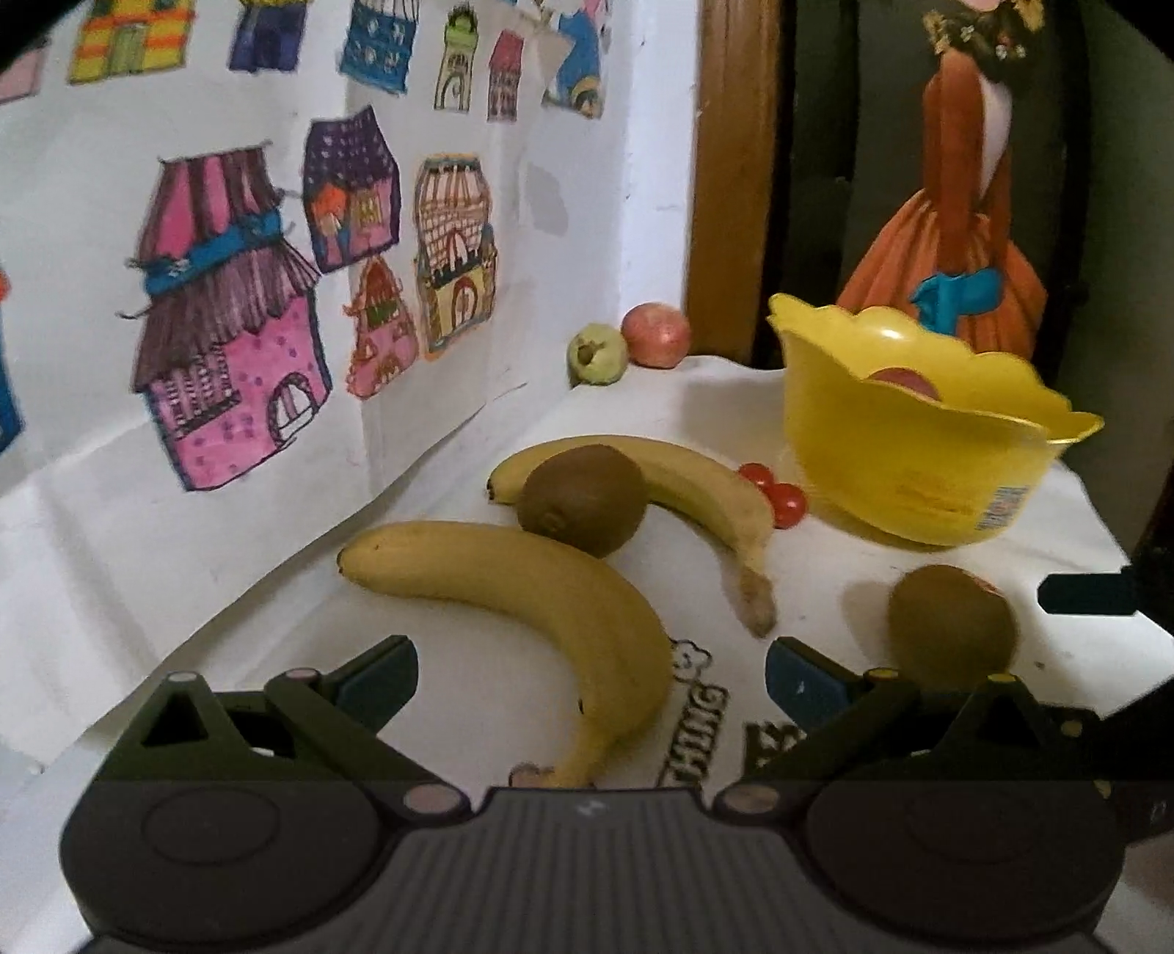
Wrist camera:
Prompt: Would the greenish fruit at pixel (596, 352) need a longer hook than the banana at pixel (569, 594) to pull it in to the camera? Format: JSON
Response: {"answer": "yes"}

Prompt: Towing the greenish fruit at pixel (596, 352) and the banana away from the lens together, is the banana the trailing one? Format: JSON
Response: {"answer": "yes"}

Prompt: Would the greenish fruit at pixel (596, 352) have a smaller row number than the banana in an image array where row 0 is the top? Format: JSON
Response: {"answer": "yes"}

